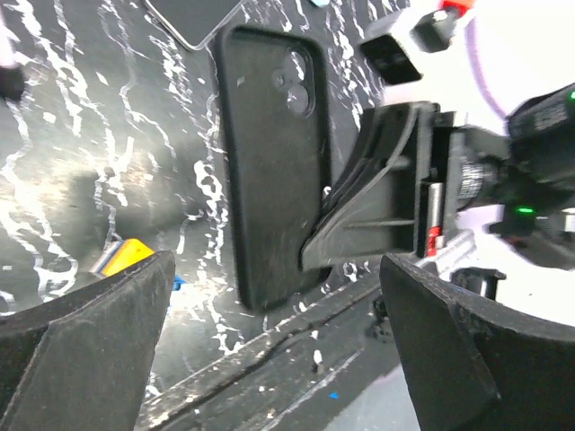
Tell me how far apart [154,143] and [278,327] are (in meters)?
0.245

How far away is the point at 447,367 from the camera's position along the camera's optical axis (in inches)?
3.58

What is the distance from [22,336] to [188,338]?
296 millimetres

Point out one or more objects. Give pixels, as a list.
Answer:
- phone [269,171]

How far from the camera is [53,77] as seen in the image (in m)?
0.290

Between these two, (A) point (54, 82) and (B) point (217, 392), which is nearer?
(A) point (54, 82)

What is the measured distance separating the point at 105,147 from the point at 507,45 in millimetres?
700

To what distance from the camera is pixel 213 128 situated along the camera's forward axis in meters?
0.383

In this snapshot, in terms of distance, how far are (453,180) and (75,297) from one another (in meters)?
0.212

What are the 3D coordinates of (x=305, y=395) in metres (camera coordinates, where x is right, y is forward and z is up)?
(0.031, 0.427, -0.216)

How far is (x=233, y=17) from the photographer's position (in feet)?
1.366

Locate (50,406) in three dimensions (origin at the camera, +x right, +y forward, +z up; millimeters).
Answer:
(-47, 71, -39)

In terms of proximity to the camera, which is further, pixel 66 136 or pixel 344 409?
pixel 344 409

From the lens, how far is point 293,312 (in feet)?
1.404

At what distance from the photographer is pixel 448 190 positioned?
0.722ft

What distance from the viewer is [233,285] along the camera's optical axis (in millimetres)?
378

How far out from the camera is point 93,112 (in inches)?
12.08
